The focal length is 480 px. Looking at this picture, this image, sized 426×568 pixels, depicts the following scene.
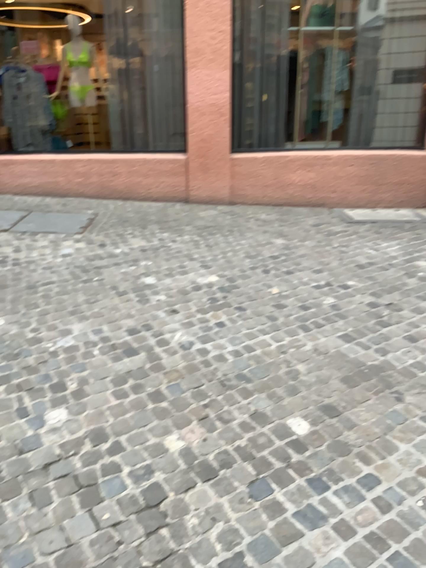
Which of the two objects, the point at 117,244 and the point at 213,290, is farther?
the point at 117,244

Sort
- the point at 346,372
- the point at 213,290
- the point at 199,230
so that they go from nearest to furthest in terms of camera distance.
the point at 346,372, the point at 213,290, the point at 199,230

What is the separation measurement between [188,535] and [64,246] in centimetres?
296

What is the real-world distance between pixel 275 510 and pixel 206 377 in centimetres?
84

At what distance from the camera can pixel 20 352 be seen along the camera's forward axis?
8.58 feet

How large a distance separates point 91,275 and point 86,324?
72 cm

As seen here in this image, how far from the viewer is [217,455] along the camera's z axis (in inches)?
78.5

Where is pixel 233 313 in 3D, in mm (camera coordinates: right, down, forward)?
(136, 228, 3096)

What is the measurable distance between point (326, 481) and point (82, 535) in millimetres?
934

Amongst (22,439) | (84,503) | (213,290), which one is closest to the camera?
(84,503)

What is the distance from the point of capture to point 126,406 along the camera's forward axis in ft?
7.40

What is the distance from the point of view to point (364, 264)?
3859mm

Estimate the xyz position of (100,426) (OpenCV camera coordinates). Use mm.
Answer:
(-502, 663, 2129)

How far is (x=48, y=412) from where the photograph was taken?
2191mm

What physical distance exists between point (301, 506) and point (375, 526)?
0.26 metres

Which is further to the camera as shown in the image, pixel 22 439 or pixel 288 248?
pixel 288 248

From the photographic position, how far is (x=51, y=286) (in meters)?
3.37

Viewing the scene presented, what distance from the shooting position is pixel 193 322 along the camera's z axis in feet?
9.78

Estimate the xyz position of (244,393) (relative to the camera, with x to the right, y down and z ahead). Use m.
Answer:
(0.16, 0.57, 2.37)

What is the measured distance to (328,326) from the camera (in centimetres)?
297

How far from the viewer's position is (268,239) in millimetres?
4352

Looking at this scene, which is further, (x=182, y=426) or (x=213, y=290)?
(x=213, y=290)

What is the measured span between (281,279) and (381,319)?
0.81 meters
